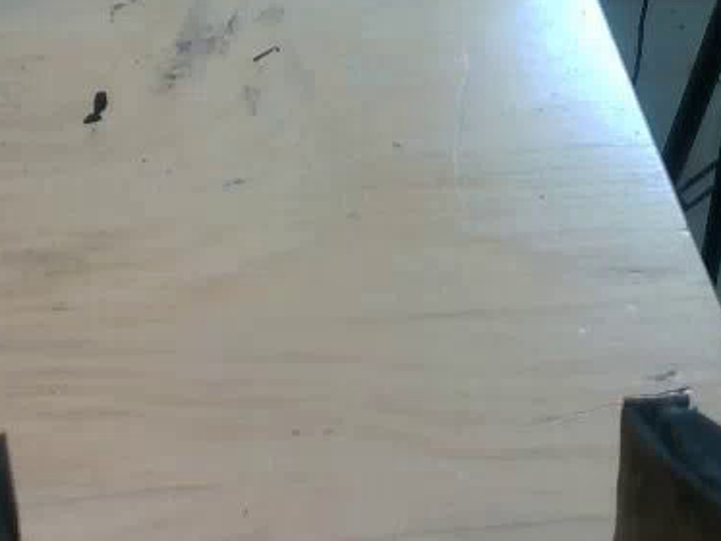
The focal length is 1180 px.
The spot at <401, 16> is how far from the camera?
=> Its depth is about 38.5 centimetres.
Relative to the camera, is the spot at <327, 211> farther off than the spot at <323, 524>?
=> Yes.
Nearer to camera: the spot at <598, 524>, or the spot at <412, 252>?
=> The spot at <598, 524> sits closer.
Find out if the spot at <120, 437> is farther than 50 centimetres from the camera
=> No.
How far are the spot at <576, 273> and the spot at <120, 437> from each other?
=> Looks like 13.1 centimetres.
